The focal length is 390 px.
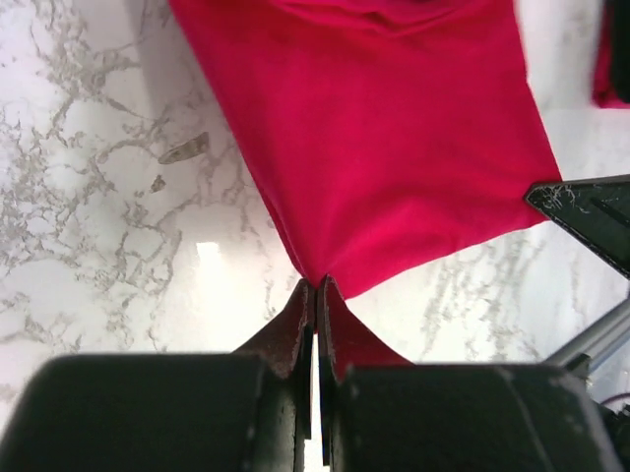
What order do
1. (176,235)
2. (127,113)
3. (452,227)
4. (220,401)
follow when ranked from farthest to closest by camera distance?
(452,227), (176,235), (127,113), (220,401)

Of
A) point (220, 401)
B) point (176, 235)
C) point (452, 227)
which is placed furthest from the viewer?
point (452, 227)

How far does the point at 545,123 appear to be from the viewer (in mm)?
355

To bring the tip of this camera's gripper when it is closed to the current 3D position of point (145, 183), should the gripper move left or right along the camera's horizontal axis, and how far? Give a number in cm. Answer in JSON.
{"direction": "left", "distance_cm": 7.8}

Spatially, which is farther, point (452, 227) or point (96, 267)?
point (452, 227)

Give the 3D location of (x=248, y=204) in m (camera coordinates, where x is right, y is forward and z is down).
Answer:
(-0.038, 0.206, -0.018)

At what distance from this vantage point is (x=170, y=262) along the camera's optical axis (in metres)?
0.19

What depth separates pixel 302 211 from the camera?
0.560 ft

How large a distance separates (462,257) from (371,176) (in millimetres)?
165

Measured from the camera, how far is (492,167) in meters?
0.24

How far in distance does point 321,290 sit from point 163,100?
0.378ft

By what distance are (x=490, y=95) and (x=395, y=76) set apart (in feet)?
0.24

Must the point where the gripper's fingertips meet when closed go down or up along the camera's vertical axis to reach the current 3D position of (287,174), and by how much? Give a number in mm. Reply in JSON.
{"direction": "up", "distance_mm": 47}

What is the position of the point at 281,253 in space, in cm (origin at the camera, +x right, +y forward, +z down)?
(-2.3, 22.5, 0.9)

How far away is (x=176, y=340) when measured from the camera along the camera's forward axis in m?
0.20

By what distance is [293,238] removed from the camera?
0.16 m

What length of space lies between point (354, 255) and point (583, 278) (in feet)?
1.46

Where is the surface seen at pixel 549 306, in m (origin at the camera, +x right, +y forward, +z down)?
(0.267, 0.446, 0.080)

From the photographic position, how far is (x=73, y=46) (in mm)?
150

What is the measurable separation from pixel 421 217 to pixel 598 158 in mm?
356

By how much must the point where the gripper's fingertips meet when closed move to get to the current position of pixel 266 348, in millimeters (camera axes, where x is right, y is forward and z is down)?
(-10, -69, 5)

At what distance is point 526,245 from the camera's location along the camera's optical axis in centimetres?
38.2

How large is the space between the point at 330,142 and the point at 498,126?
12.3 cm

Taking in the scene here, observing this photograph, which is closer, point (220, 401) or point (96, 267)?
point (220, 401)

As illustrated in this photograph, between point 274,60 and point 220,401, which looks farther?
point 274,60

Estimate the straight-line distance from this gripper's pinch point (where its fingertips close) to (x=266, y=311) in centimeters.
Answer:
8.8

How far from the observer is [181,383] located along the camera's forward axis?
1.29 inches
